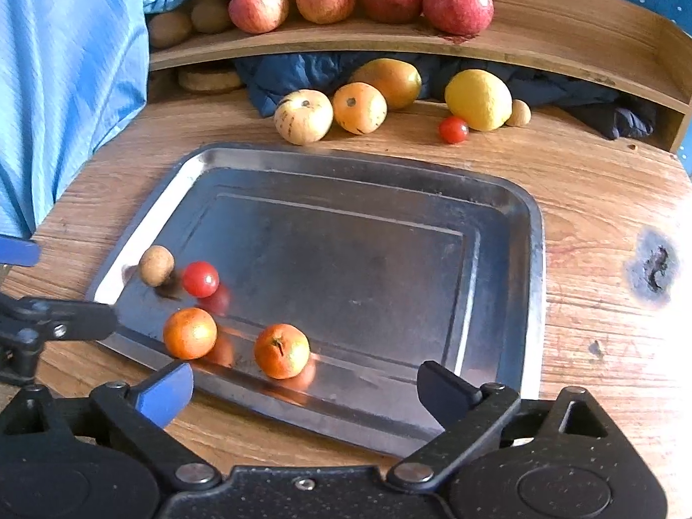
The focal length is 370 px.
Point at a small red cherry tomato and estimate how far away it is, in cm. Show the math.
Location: (200, 278)
Edge pixels: (181, 282), (219, 277)
Size in pixels = √((219 − 181)² + (282 − 277)²) = 38 px
True size ≈ 2.5 cm
Depth = focal length × true size / size in pixels = 370 × 2.5 / 38 = 24.3 cm
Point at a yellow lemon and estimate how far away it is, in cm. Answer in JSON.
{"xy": [477, 98], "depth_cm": 26.1}
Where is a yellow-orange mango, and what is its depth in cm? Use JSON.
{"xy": [393, 81], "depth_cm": 29.0}
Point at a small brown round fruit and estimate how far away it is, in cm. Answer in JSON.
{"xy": [156, 264], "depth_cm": 24.1}
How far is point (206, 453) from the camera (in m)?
0.183
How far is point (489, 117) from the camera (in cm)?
26.3
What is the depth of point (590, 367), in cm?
16.5
